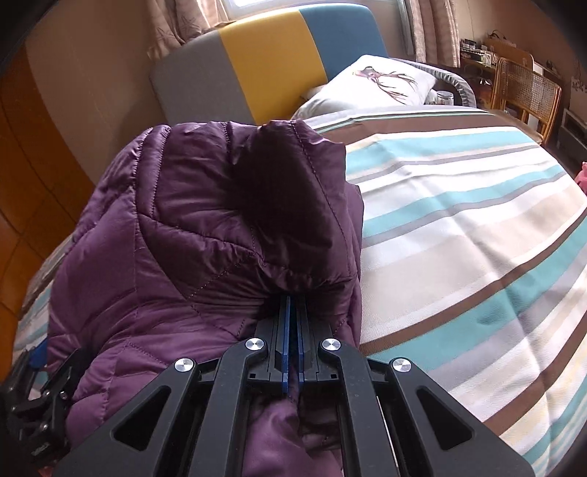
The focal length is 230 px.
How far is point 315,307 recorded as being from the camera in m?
0.105

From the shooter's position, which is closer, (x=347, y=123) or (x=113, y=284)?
(x=113, y=284)

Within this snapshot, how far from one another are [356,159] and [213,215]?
187mm

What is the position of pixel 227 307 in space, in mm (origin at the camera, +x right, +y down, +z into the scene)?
(-33, 31, 106)

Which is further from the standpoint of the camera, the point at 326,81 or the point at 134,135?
the point at 134,135

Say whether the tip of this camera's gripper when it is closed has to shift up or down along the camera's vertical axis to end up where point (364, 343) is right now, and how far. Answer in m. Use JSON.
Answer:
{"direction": "down", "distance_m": 0.022}

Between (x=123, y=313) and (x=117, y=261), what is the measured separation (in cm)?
2.9

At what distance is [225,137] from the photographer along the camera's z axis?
112 millimetres

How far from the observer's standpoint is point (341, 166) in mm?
103

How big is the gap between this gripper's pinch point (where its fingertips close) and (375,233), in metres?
0.086

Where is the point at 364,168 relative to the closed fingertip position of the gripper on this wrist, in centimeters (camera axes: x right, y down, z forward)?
(7.2, -11.6, 9.2)

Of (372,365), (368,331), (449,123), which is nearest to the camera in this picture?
(372,365)

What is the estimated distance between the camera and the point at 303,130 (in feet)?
0.318

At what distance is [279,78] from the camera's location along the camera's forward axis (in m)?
0.778

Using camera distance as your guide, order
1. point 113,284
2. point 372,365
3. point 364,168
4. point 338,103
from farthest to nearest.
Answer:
point 338,103, point 364,168, point 113,284, point 372,365

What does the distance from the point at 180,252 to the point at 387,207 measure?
0.162 m

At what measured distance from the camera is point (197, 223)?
4.06 inches

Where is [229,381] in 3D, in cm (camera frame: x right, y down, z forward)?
(-2.0, 4.2, 5.8)

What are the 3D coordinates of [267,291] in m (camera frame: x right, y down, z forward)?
(-0.013, 0.023, 0.108)

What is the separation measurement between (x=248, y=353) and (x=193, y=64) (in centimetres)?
109.1

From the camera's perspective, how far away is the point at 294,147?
0.094 m

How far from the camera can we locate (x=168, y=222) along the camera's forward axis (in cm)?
10.2

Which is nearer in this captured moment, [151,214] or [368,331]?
[151,214]

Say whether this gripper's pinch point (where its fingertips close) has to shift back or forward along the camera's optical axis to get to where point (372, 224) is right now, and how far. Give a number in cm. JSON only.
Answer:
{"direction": "forward", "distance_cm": 4.5}

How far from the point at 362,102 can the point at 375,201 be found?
1.527 ft

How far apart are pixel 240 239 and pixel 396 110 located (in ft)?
1.155

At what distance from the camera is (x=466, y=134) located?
0.232 meters
